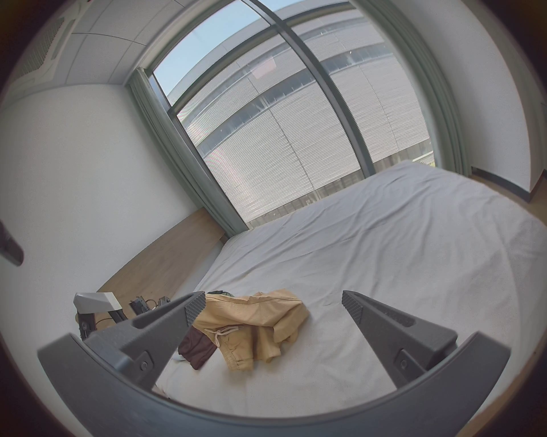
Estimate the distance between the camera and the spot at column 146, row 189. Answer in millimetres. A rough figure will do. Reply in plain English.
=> The spot at column 146, row 189 lies at roughly 1082mm from the camera.
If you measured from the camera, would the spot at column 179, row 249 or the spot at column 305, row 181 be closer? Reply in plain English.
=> Between the spot at column 179, row 249 and the spot at column 305, row 181, the one more in the foreground is the spot at column 179, row 249.
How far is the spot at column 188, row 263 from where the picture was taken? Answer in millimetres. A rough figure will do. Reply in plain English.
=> From the viewpoint of this photo, the spot at column 188, row 263 is 1124mm away.
